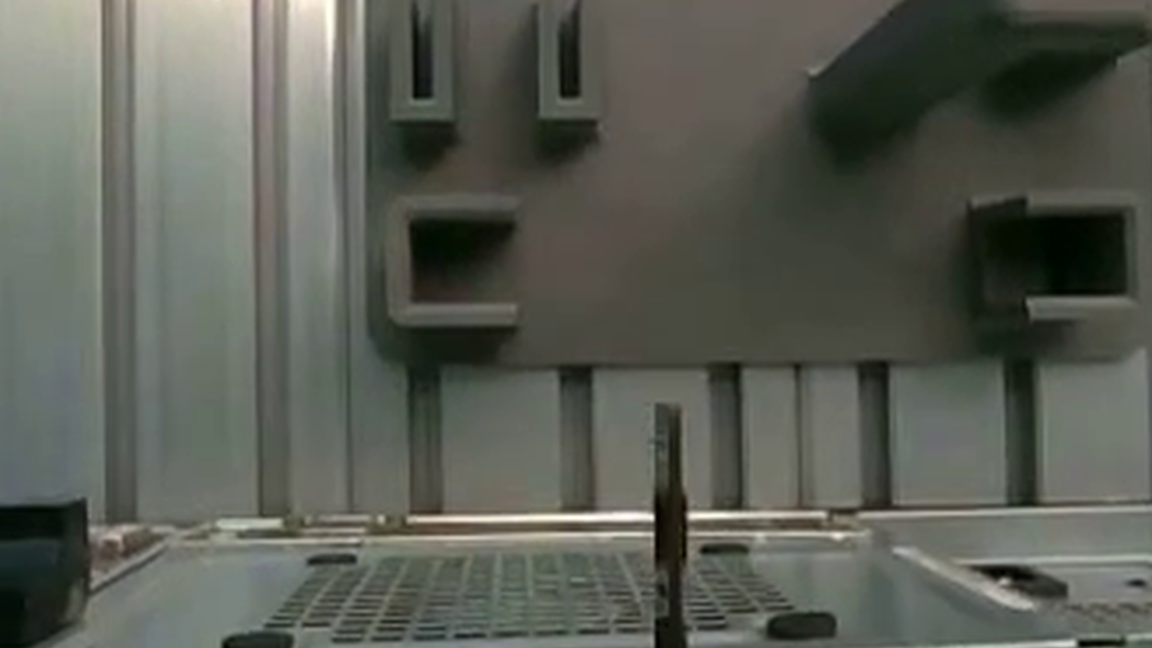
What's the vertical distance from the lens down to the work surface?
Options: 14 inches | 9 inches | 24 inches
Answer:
14 inches
